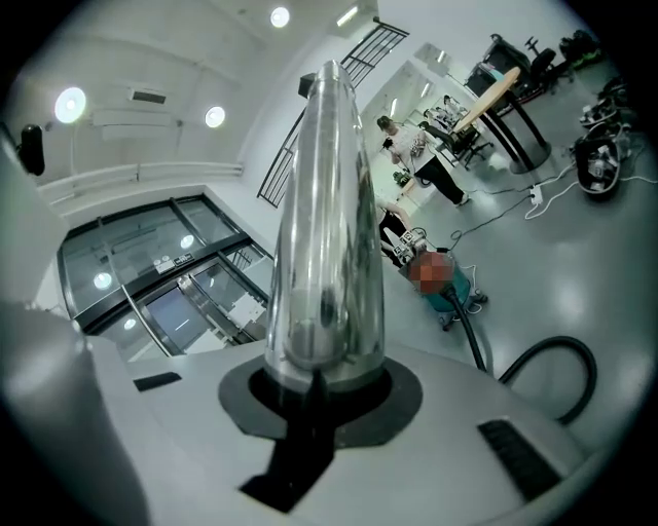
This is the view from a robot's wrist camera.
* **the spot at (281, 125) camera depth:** 3.5 m.
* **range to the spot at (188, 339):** 1.5 m.
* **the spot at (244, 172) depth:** 4.3 m.
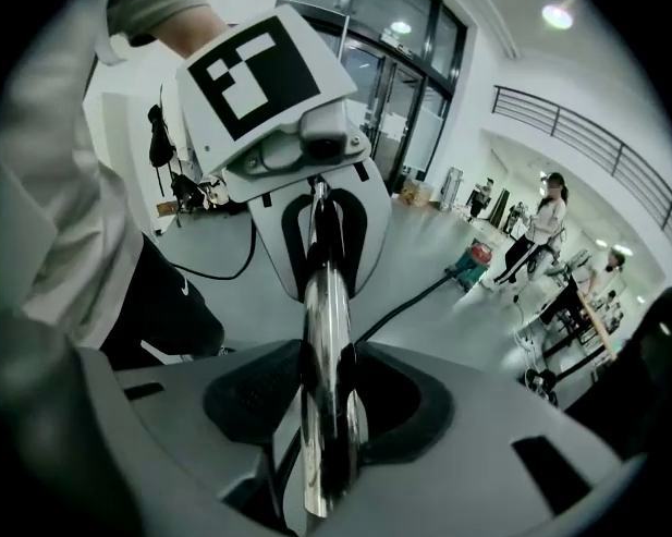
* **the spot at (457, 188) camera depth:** 3.7 m.
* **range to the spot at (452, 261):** 1.9 m.
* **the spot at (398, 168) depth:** 2.9 m.
